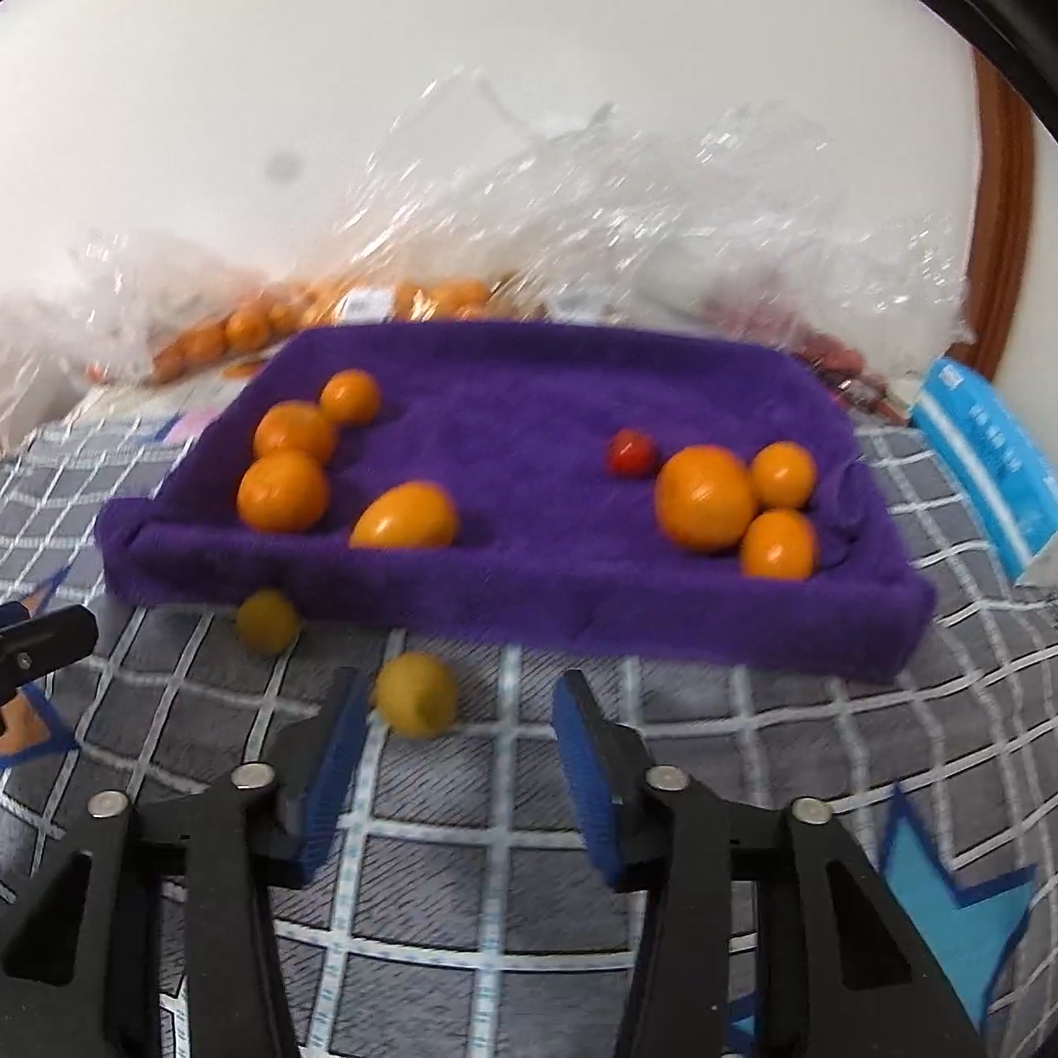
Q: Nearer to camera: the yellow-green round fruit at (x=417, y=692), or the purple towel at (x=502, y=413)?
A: The yellow-green round fruit
